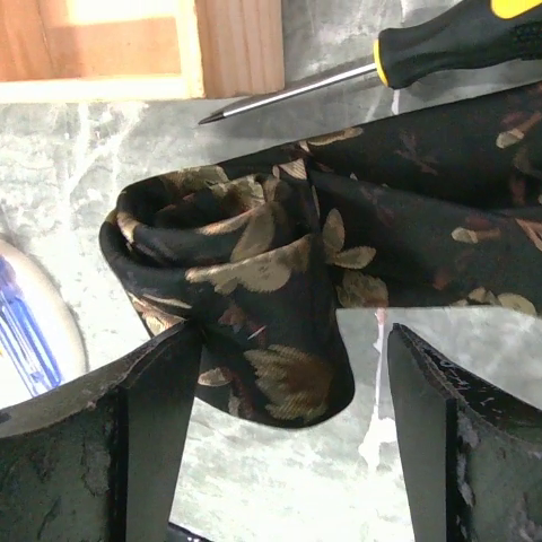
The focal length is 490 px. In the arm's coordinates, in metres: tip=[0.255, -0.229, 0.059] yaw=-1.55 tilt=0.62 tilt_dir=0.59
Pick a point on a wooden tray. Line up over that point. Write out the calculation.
Wooden tray: at (212, 53)
Where the gripper would land: (292, 331)
Offset right in the picture: about -0.024 m
Offset up in the picture: about 0.079 m
Picture right, in the arm's axes = (cos(yaw), sin(yaw)) = (cos(-1.55), sin(-1.55)) = (0.021, -1.000)
Picture up, in the arm's axes = (-sin(yaw), cos(yaw)) = (1.000, 0.021)
Move = offset right * picture right + offset up * picture up = -0.024 * (0.021, -1.000) + 0.079 * (1.000, 0.021) = (0.078, 0.026) m
Goal = tip + move = (0.255, -0.229) + (0.078, 0.026) = (0.333, -0.203) m
Length of the move = sqrt(0.078^2 + 0.026^2) = 0.082 m
Already lined up (within 0.02 m)? 0.082 >= 0.02, so no
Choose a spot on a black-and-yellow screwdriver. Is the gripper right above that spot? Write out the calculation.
Black-and-yellow screwdriver: at (488, 33)
Where the gripper would land: (292, 331)
Offset right in the picture: about 0.046 m
Offset up in the picture: about 0.083 m
Picture right, in the arm's axes = (cos(yaw), sin(yaw)) = (cos(-1.55), sin(-1.55)) = (0.021, -1.000)
Picture up, in the arm's axes = (-sin(yaw), cos(yaw)) = (1.000, 0.021)
Move = offset right * picture right + offset up * picture up = 0.046 * (0.021, -1.000) + 0.083 * (1.000, 0.021) = (0.084, -0.044) m
Goal = tip + move = (0.255, -0.229) + (0.084, -0.044) = (0.339, -0.273) m
Length of the move = sqrt(0.084^2 + (-0.044)^2) = 0.095 m
Lined up (within 0.02 m)? 0.095 >= 0.02, so no
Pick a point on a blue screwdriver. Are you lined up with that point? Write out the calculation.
Blue screwdriver: at (6, 315)
Where the gripper would land: (292, 331)
Offset right in the picture: about -0.187 m
Offset up in the picture: about -0.047 m, ignoring height (the point only appears above the landing spot because of the viewpoint)
Picture right, in the arm's axes = (cos(yaw), sin(yaw)) = (cos(-1.55), sin(-1.55)) = (0.021, -1.000)
Picture up, in the arm's axes = (-sin(yaw), cos(yaw)) = (1.000, 0.021)
Move = offset right * picture right + offset up * picture up = -0.187 * (0.021, -1.000) + (-0.047) * (1.000, 0.021) = (-0.051, 0.186) m
Goal = tip + move = (0.255, -0.229) + (-0.051, 0.186) = (0.204, -0.043) m
Length of the move = sqrt((-0.051)^2 + 0.186^2) = 0.193 m
Lined up (within 0.02 m)? 0.193 >= 0.02, so no
